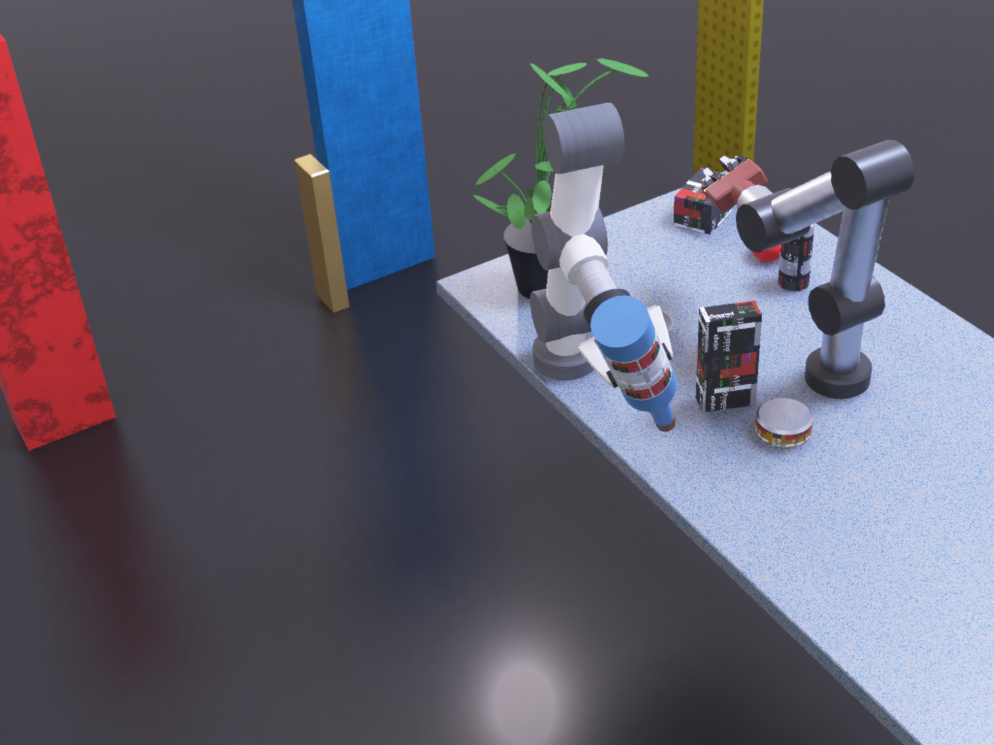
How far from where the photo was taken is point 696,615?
2.85 meters

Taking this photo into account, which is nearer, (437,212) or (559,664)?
(559,664)

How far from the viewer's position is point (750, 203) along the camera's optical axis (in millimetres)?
2130

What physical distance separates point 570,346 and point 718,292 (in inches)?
13.33

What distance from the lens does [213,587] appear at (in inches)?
117.48

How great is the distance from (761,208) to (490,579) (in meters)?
1.16

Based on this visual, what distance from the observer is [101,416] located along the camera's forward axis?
3.42 m

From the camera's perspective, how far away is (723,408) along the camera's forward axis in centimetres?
219.1

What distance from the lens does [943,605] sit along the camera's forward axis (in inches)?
73.01

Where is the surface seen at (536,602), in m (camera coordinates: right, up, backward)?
(0.081, -0.474, -2.897)

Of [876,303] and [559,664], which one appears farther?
[559,664]

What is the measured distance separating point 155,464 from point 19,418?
0.34m

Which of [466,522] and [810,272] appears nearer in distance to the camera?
[810,272]

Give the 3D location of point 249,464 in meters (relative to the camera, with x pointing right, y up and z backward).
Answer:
(-0.577, -0.214, -3.288)

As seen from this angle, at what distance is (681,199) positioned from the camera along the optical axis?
101.27 inches

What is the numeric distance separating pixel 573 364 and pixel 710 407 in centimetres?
22.9

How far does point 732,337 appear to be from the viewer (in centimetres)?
210.6
